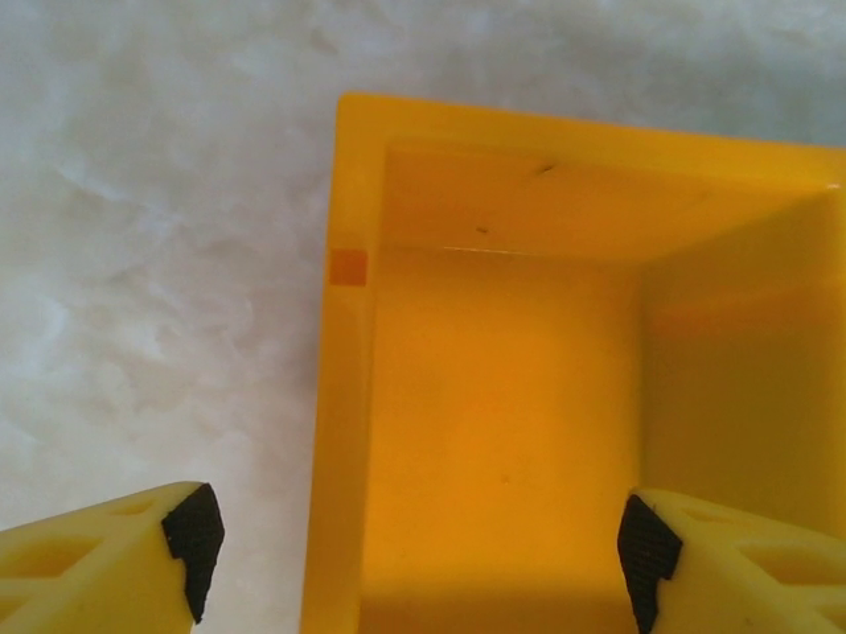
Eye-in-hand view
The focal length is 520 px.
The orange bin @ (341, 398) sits 0.10 metres from the camera.
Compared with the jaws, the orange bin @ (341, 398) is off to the left.
